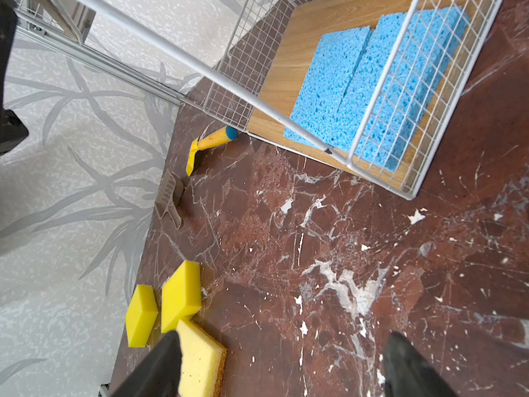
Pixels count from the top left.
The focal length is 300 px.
Suppose a lens blur is added that grows stronger with distance from the camera. Which of the blue sponge at pixel (340, 46) or the yellow scoop at pixel (226, 134) would be more blurred? The yellow scoop.
To nest the yellow scoop at pixel (226, 134) onto the blue sponge at pixel (340, 46), which horizontal direction must the yellow scoop at pixel (226, 134) move as the camera sees it: left or right? Right.
From the camera's angle, does the yellow scoop at pixel (226, 134) head right if it's pushed away from the blue sponge at pixel (340, 46)? No.
Suppose you tipped the photo onto its side so its top edge faced right. Which of the yellow scoop at pixel (226, 134) or the pale yellow sponge at pixel (203, 353) would sit nearer the left edge? The pale yellow sponge.
